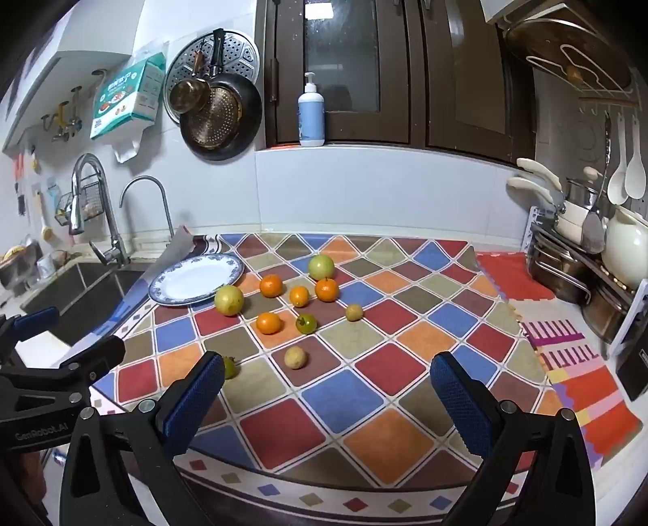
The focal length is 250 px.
Depth-wise, point (x=427, y=421) or point (x=363, y=281): which comes first?
Answer: Point (x=427, y=421)
Depth-wise, point (x=310, y=293) or point (x=210, y=336): which comes first?
Answer: Point (x=210, y=336)
What depth does the camera see point (x=386, y=182) at? (Unit: centimetres)
Answer: 53.4 centimetres
Is point (x=509, y=137) at less than 40 centimetres from the camera?
Answer: Nope
Tell me if point (x=266, y=189) is beyond 30 centimetres from the camera.
Answer: Yep
Straight-line distance, point (x=266, y=189) to point (x=509, y=137)? (Unit: centimetres)
Answer: 68.4 centimetres
